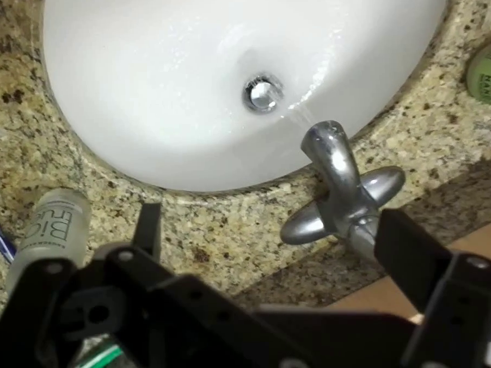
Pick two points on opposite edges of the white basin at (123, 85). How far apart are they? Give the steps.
Physical size: about 37.6 cm
Edge pixels: (49, 84), (402, 84)
Size in pixels = 402 - 49 = 353 px
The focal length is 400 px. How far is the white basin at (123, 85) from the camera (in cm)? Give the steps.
Depth = focal length * physical size / size in pixels = 400 * 37.6 / 353 = 42.6 cm
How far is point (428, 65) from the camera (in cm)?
42.0
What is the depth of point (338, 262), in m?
0.469
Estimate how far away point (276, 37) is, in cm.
41.8
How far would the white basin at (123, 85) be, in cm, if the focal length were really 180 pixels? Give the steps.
Depth = focal length * physical size / size in pixels = 180 * 37.6 / 353 = 19.2 cm
